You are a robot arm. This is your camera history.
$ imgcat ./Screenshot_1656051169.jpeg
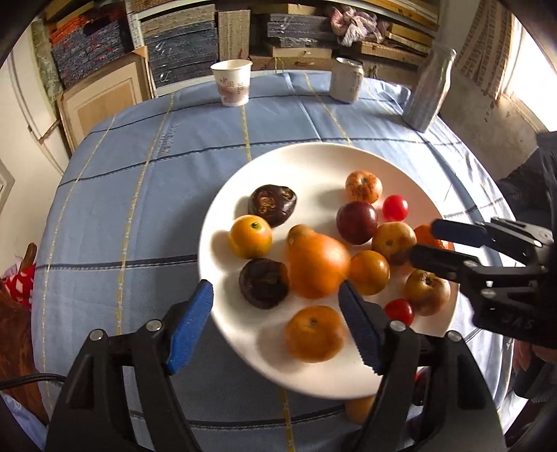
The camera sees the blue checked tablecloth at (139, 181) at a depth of 25.2 centimeters.
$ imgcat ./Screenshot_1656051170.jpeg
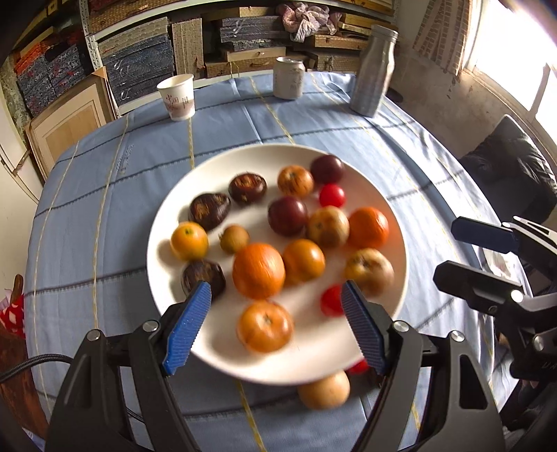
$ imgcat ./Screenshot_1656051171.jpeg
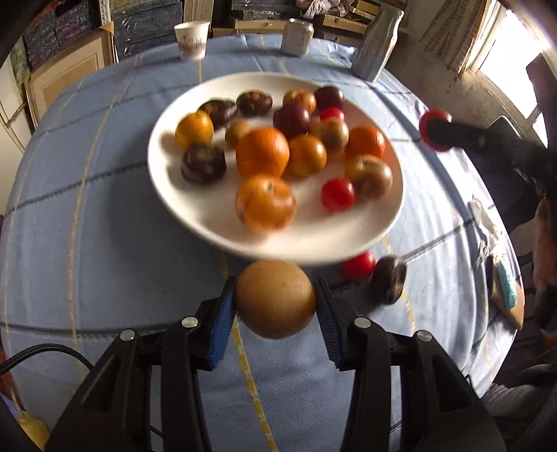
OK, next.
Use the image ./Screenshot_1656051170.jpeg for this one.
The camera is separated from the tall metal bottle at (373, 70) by 29.6 centimeters.
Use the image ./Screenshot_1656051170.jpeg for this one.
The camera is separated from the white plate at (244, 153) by 24.8 centimeters.
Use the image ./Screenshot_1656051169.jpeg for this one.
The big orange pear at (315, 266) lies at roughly 14.8 centimeters from the camera.
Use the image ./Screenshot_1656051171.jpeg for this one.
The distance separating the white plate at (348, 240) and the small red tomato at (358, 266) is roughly 2.2 centimeters.
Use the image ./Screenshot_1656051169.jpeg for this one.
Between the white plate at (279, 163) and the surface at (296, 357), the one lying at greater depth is the white plate at (279, 163).
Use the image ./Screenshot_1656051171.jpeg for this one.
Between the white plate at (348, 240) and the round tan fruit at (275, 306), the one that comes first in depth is the round tan fruit.
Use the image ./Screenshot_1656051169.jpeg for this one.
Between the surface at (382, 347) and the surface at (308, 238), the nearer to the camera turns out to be the surface at (382, 347).
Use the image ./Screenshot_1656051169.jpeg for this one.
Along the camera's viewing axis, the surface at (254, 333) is 14.9 centimeters out.
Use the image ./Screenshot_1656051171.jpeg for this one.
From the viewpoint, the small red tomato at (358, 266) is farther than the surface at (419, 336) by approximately 9.5 centimeters.
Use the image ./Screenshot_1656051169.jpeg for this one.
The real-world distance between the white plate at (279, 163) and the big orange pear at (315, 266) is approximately 12.6 centimeters.
